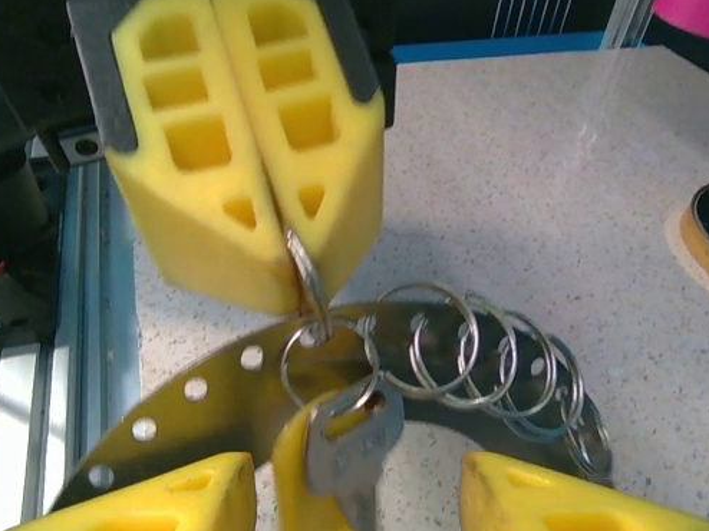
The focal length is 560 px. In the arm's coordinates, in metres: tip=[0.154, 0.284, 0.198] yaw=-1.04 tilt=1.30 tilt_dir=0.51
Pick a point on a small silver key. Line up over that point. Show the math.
Small silver key: at (345, 461)
Spot straight below the gripper: (354, 502)
Gap right in the picture ~ -0.001 m
Gap up in the picture ~ 0.005 m
Picture right, in the arm's axes = (cos(yaw), sin(yaw)) = (cos(-1.04), sin(-1.04)) = (0.506, -0.862)
Picture up, in the arm's axes = (-sin(yaw), cos(yaw)) = (0.862, 0.506)
Move = gap right * picture right + gap up * picture up = -0.001 * (0.506, -0.862) + 0.005 * (0.862, 0.506) = (0.004, 0.003) m
Target = tip + move = (0.154, 0.284) + (0.004, 0.003) = (0.158, 0.287) m
Length of the move = sqrt(0.004**2 + 0.003**2) = 0.005 m
Lined up to begin with (within 0.02 m)? 0.005 < 0.02, so yes
